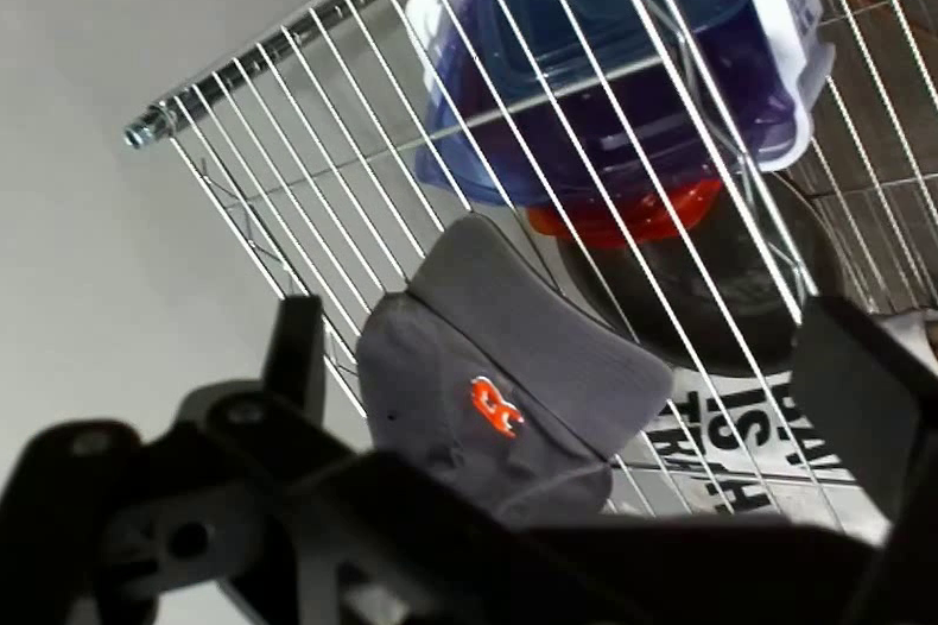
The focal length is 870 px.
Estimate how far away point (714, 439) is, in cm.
82.7
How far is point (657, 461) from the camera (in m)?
0.897
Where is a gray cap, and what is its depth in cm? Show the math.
Pixel: (509, 392)
Edge pixels: (387, 296), (609, 478)
Size in pixels = sqrt((609 - 387)^2 + (478 - 296)^2) = 287 px
Real size: about 17.5 cm
Depth = focal length * real size / size in pixels = 870 * 17.5 / 287 = 53.0 cm
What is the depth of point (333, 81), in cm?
96.1
